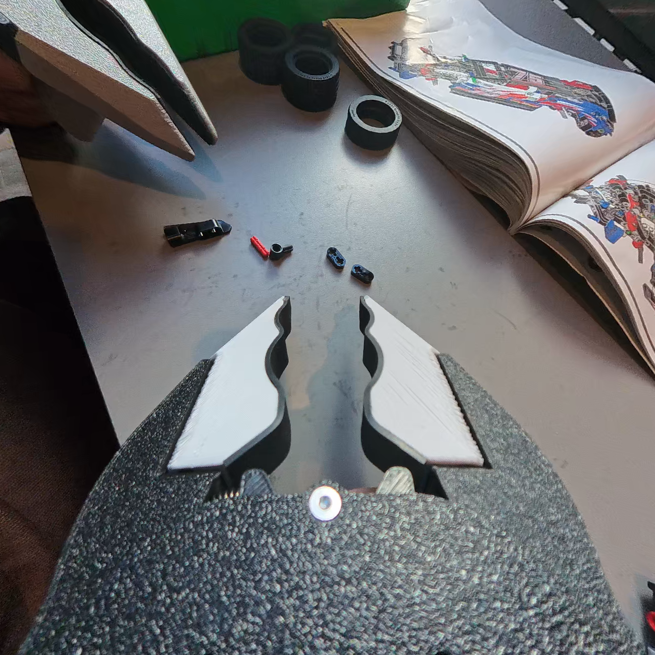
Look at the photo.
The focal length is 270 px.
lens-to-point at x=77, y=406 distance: 19.6 centimetres
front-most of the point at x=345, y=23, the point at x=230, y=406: the point at x=230, y=406
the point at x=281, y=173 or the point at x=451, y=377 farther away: the point at x=281, y=173
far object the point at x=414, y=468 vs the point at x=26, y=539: the point at x=26, y=539
